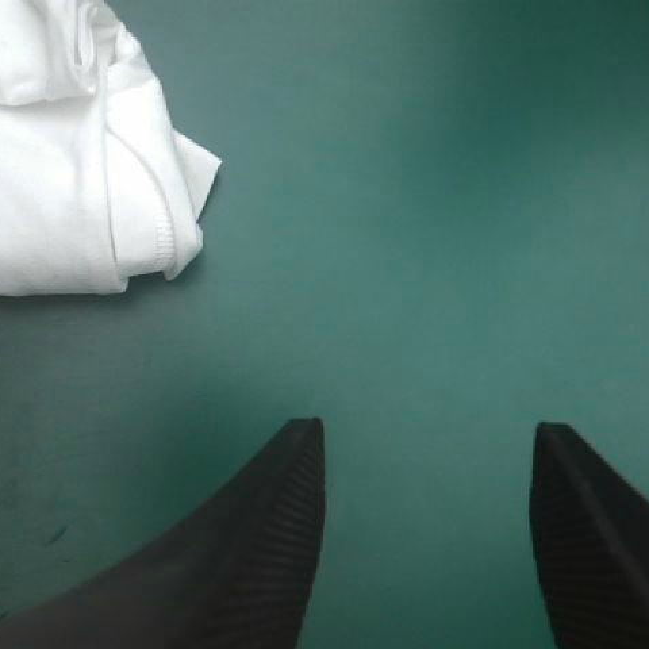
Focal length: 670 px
The end effector reaches the cloth at (x=100, y=188) with its fingertips after moving 12.0 centimetres left, 2.2 centimetres up and 14.2 centimetres forward.
